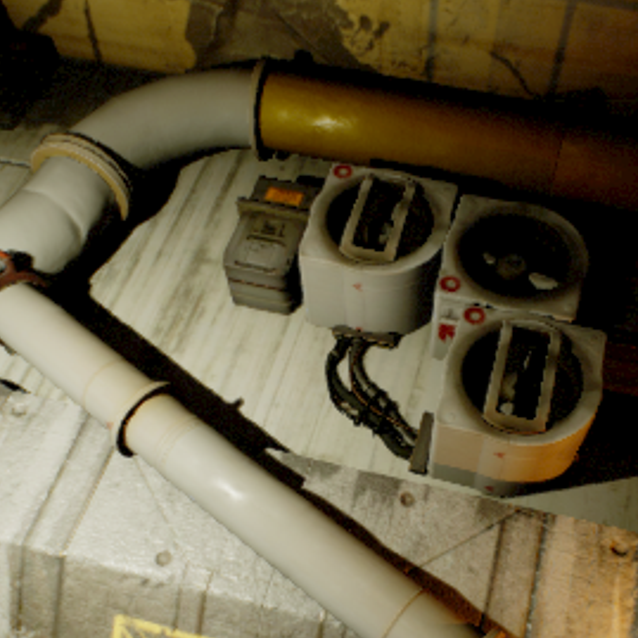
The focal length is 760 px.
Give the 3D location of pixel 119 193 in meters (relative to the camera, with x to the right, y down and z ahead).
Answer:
(-1.24, -0.74, 5.15)

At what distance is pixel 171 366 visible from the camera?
487 cm

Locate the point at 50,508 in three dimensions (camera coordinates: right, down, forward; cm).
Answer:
(-140, 101, 400)

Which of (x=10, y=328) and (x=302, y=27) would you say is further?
(x=302, y=27)

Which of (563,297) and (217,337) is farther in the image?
(217,337)

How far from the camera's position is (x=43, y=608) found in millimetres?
3877

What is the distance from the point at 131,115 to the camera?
531 cm

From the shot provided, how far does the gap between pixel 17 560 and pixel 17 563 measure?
0.5 inches

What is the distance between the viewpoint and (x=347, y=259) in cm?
450

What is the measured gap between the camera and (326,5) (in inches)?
223

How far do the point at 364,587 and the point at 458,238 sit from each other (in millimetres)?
2192

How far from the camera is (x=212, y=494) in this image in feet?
12.1

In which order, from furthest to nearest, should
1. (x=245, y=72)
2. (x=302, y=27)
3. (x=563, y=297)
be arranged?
1. (x=302, y=27)
2. (x=245, y=72)
3. (x=563, y=297)

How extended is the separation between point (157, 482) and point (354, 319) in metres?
1.58

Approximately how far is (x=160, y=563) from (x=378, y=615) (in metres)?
1.22

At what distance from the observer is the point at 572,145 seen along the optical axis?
4.91 m

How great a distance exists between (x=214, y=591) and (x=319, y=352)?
1744mm

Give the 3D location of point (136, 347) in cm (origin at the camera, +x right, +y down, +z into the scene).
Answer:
(-114, 22, 498)

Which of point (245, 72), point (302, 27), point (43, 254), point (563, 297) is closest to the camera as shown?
point (563, 297)

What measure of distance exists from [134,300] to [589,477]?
3.12 m

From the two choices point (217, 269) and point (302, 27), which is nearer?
point (217, 269)

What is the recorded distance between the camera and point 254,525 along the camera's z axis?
3533 millimetres

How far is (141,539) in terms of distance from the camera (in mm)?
3847
